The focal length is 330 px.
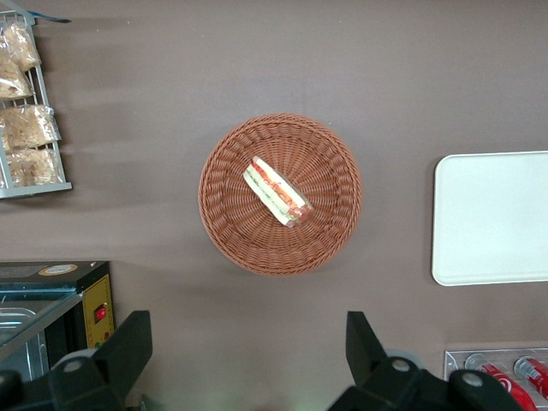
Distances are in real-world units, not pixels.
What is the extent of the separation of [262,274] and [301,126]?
266mm

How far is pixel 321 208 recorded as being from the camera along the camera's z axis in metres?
0.608

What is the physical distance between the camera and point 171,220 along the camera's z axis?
626 millimetres

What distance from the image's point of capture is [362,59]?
586mm

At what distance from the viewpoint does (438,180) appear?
616mm

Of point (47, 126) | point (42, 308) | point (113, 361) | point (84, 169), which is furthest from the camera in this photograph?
point (84, 169)

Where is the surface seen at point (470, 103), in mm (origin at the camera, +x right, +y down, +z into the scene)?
(353, -194, 600)

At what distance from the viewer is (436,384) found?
0.098 meters

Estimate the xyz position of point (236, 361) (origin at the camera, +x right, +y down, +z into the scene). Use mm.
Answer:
(-80, 307, 670)

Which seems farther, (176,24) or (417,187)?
(417,187)

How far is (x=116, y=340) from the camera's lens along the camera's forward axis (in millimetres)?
117

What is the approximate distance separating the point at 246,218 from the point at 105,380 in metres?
0.512

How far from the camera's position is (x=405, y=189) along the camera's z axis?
2.051ft

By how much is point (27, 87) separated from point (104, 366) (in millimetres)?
612

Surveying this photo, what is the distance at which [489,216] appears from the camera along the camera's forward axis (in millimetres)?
633

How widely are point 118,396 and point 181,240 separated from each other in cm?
55.0

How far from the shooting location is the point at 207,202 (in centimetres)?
56.2

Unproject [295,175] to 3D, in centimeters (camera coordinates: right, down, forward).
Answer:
(3.5, -6.3, 60.4)

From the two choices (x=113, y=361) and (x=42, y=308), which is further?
(x=42, y=308)

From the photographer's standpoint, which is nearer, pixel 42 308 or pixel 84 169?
pixel 42 308

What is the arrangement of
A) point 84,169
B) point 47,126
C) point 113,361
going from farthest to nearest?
point 84,169, point 47,126, point 113,361

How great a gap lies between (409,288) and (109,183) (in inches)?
24.03

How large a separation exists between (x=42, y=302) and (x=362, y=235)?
0.549 m
